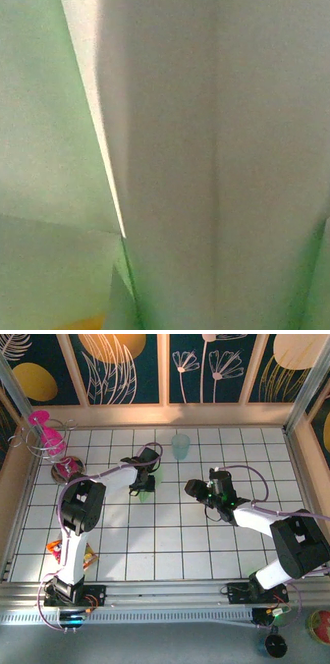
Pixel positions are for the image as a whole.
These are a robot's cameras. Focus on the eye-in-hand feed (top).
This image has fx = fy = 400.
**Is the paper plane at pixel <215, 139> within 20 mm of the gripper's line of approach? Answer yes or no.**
No.

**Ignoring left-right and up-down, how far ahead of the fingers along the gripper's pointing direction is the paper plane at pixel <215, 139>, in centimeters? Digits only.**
1.1

